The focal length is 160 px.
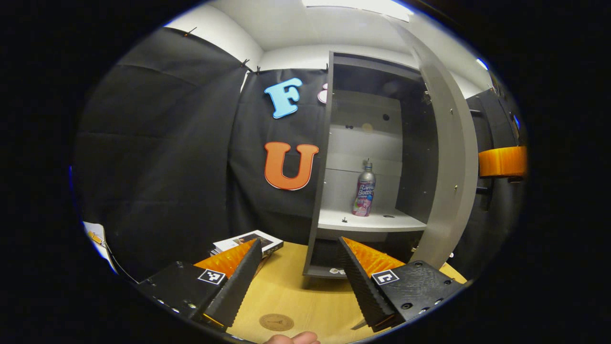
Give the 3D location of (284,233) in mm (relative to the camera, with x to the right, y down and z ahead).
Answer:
(-109, 386, 815)

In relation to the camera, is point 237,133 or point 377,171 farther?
point 237,133

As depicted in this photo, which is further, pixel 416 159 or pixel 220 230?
pixel 220 230

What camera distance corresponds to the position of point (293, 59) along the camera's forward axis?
873 mm

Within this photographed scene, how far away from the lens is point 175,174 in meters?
0.521

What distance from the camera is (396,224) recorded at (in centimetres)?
35.8

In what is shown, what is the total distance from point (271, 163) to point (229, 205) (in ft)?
1.331

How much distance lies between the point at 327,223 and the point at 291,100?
2.749 feet

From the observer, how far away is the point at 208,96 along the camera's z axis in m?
0.602

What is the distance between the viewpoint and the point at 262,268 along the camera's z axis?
1.630 ft

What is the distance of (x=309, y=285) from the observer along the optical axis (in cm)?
41.9

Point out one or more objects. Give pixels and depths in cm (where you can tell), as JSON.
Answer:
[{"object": "white shelf", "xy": [368, 222], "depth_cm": 38.4}, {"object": "wooden table", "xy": [296, 295]}]

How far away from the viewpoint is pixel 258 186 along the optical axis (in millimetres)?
840

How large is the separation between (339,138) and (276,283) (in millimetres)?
696

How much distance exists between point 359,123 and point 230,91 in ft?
2.558

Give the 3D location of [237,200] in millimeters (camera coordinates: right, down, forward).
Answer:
(-406, 186, 869)

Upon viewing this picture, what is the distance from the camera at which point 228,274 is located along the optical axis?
2.84 inches

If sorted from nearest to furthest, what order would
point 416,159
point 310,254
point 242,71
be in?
point 310,254, point 416,159, point 242,71
